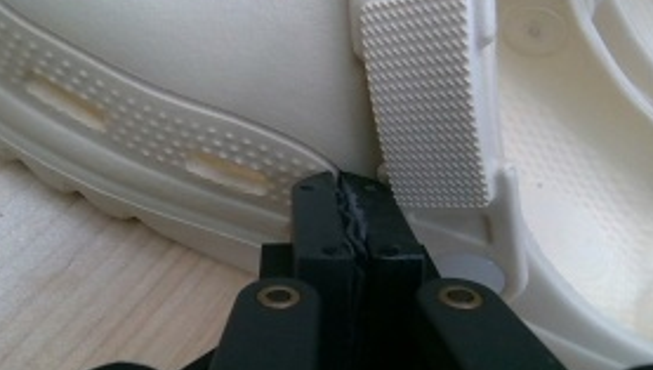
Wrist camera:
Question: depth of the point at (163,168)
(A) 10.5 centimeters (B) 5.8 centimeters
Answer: A

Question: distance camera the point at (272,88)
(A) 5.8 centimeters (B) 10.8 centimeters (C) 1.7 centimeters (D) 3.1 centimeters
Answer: B

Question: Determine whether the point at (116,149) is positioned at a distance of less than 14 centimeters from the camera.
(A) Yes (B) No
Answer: A

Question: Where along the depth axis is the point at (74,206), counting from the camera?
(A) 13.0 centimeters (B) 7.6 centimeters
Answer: A

